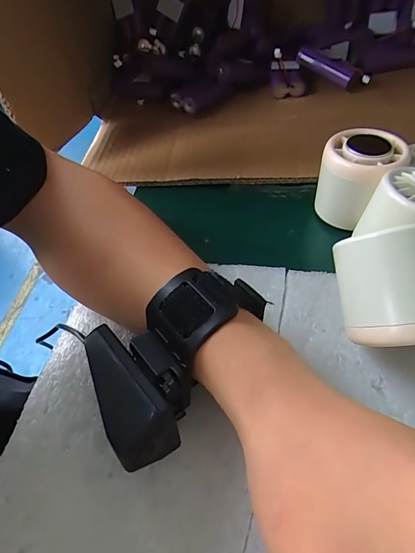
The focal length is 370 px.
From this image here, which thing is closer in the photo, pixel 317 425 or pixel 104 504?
pixel 317 425

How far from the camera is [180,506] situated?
17.0cm

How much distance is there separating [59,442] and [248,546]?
10.5cm

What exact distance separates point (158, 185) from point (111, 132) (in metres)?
0.113

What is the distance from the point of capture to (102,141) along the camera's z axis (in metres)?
0.386

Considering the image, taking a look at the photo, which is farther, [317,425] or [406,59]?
[406,59]

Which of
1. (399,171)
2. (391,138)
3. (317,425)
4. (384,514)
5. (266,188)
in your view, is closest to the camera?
(384,514)

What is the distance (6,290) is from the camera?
4.009 ft

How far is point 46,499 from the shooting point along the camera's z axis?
6.83 inches

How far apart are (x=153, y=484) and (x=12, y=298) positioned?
120.9 centimetres

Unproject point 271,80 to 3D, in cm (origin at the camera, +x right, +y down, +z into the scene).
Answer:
(7.0, -21.7, 40.6)

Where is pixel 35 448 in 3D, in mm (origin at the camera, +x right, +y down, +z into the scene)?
(-89, 89, 191)

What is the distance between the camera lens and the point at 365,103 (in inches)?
15.01

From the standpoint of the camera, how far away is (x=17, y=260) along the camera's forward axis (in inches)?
51.46

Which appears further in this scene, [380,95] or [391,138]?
[380,95]

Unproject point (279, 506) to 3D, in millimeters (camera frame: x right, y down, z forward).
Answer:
(23, 73, 117)

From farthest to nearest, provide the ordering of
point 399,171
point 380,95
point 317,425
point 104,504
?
point 380,95 > point 399,171 > point 104,504 > point 317,425

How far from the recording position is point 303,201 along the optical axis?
30.5 cm

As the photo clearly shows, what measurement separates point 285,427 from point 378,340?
0.256ft

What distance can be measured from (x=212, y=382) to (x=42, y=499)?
0.102m

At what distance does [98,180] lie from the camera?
0.805 ft

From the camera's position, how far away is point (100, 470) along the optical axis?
180mm
